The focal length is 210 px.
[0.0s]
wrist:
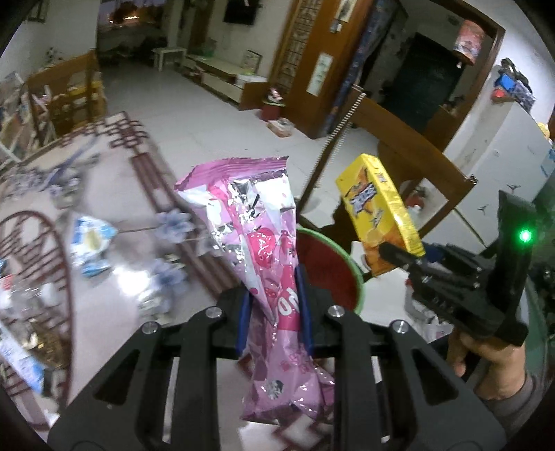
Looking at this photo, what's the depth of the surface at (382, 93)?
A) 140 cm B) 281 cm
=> B
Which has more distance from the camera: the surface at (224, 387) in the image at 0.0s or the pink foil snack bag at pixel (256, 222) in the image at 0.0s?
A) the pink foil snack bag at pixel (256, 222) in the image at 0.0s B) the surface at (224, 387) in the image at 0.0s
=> B
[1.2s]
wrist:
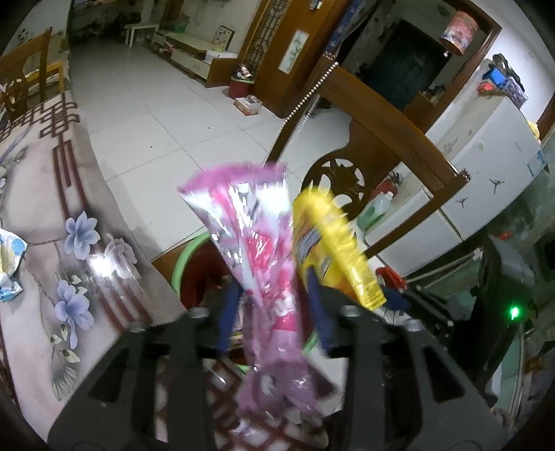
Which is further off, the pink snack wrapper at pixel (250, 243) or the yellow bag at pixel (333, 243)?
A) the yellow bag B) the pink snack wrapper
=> A
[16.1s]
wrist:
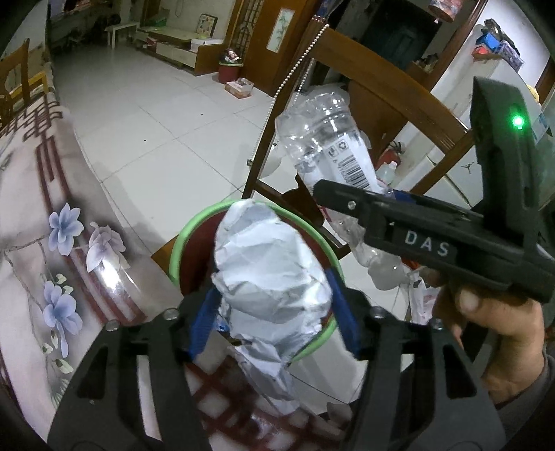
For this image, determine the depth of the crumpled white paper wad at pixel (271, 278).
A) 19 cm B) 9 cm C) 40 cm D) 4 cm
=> B
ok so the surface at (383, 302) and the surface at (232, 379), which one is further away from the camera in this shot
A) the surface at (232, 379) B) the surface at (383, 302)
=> B
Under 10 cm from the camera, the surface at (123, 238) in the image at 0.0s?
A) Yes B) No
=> B
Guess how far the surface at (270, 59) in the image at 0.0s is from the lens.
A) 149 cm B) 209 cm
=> B
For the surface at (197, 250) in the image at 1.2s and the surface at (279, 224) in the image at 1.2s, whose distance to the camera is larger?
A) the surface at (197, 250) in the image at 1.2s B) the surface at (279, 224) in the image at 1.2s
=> A
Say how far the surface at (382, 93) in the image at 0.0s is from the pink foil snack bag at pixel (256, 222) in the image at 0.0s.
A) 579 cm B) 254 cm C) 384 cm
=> C
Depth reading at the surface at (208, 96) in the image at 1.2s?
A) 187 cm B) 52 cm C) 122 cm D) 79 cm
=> A
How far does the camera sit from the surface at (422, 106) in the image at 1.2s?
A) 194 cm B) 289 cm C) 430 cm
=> A
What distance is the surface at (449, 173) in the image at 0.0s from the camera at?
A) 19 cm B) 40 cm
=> B
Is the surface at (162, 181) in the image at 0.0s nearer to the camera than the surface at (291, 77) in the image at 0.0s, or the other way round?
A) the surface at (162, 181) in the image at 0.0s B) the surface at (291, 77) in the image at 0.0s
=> A
